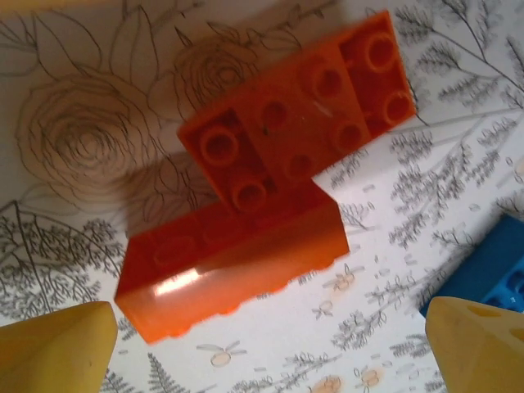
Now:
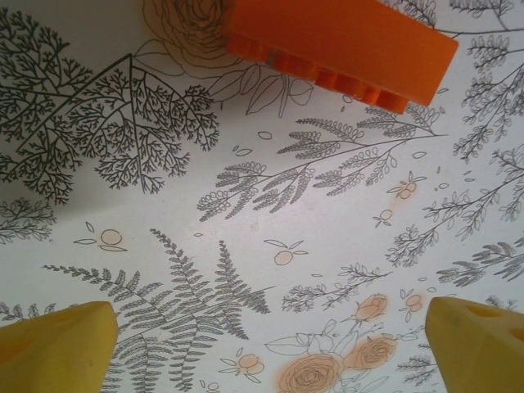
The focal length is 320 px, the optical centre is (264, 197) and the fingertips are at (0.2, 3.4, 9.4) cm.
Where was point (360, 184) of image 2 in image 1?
[293, 284]
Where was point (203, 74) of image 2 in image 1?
[100, 209]
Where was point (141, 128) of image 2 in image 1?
[40, 266]
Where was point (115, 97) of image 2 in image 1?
[4, 241]
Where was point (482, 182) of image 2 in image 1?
[425, 262]
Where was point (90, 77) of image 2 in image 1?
out of view
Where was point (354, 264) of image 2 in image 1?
[299, 354]
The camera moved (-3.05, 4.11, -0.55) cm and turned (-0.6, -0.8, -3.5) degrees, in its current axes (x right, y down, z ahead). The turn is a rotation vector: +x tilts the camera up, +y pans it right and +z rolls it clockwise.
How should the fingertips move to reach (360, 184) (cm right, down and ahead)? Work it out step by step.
In image 1: (293, 284)
Lens distortion: small
With the camera's turn undone = (293, 284) rotated by (0.6, 0.8, 3.5) degrees = (292, 282)
Parallax in y = 282 - 184 = 98 px
Pixels from centre = 282 - 197 = 85 px
Depth = (focal length × move down - pixels from centre × move ahead) / parallax = (320 × 4.11 - 85 × (-0.55)) / 98 = (1315.2 - (-46.75)) / 98 = 1361.95 / 98 = 13.9 cm
Right of the camera = (x - centre x) × depth / focal length = (360 - 264) × 13.9 / 320 = 4.2 cm
Down from the camera = (y - centre y) × depth / focal length = (184 - 197) × 13.9 / 320 = -0.6 cm
Offset = (right, down, depth) - fingertips = (4.2, -0.6, 13.9) - (0.2, 3.4, 9.4) = (4.0, -4.0, 4.5) cm
Is that point where the fingertips would close? no
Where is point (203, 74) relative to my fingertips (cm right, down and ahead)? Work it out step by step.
In image 1: (100, 209)
Lens distortion: small
With the camera's turn undone = (100, 209) rotated by (0.6, 0.8, 3.5) degrees = (105, 196)
Parallax in y = 196 - 74 = 122 px
Pixels from centre = 196 - 197 = -1 px
Depth = (focal length × move down - pixels from centre × move ahead) / parallax = (320 × 4.11 - (-1) × (-0.55)) / 122 = (1315.2 - 0.55) / 122 = 1314.65 / 122 = 10.8 cm
Right of the camera = (x - centre x) × depth / focal length = (203 - 264) × 10.8 / 320 = -2.1 cm
Down from the camera = (y - centre y) × depth / focal length = (74 - 197) × 10.8 / 320 = -4.2 cm
Offset = (right, down, depth) - fingertips = (-2.1, -4.2, 10.8) - (0.2, 3.4, 9.4) = (-2.3, -7.6, 1.4) cm
Is that point where the fingertips would close? no
